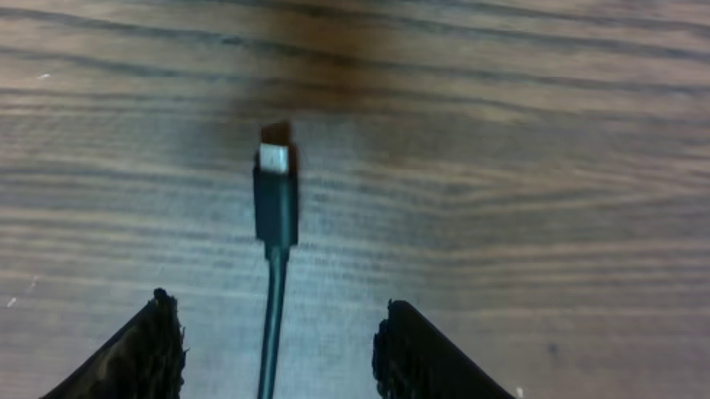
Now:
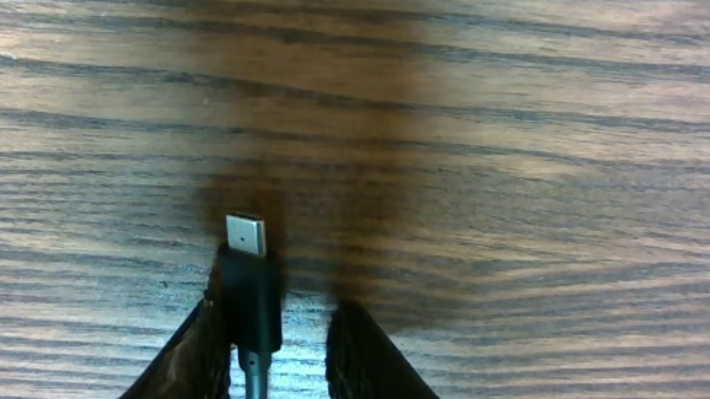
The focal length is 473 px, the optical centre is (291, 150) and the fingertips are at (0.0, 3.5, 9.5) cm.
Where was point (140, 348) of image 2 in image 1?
[192, 249]
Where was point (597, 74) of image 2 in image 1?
[540, 45]
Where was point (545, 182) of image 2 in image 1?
[501, 125]
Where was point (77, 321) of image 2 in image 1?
[146, 226]
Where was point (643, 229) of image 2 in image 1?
[572, 163]
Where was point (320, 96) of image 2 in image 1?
[337, 57]
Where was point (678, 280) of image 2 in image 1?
[598, 202]
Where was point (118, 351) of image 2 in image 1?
[175, 251]
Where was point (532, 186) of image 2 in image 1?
[491, 128]
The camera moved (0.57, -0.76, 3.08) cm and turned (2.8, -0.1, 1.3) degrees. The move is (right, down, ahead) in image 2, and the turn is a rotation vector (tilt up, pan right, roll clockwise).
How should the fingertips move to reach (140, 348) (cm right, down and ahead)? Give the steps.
In image 1: (192, 249)
Lens distortion: small
With the camera's turn undone = (192, 249) rotated by (-2.8, 0.1, -1.3) degrees = (194, 276)
Parallax in y = 276 − 348 = -72 px
Pixels from centre = 276 − 150 = 126 px
Depth = (focal length × move down − pixels from centre × move ahead) / parallax = (473 × (-0.76) − 126 × 3.08) / (-72) = (-359.48 − 388.08) / (-72) = -747.56 / (-72) = 10.4 cm
Right of the camera = (x − centre x) × depth / focal length = (140 − 291) × 10.4 / 473 = -3.3 cm
Down from the camera = (y − centre y) × depth / focal length = (348 − 150) × 10.4 / 473 = 4.4 cm
From the fingertips = (right, down, depth) − fingertips = (-3.3, 4.4, 10.4) − (0.0, 3.5, 9.5) = (-3.3, 0.9, 0.9) cm
Between the fingers? maybe
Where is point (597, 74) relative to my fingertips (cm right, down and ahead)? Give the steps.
In image 1: (540, 45)
Lens distortion: small
With the camera's turn undone = (540, 45) rotated by (-2.8, 0.1, -1.3) degrees = (536, 63)
Parallax in x = 536 − 597 = -61 px
Pixels from centre = 536 − 291 = 245 px
Depth = (focal length × move right − pixels from centre × move ahead) / parallax = (473 × 0.57 − 245 × 3.08) / (-61) = (269.61 − 754.6) / (-61) = -484.99 / (-61) = 8.0 cm
Right of the camera = (x − centre x) × depth / focal length = (597 − 291) × 8.0 / 473 = 5.2 cm
Down from the camera = (y − centre y) × depth / focal length = (74 − 150) × 8.0 / 473 = -1.3 cm
From the fingertips = (right, down, depth) − fingertips = (5.2, -1.3, 8.0) − (0.0, 3.5, 9.5) = (5.2, -4.8, -1.5) cm
Between the fingers? no
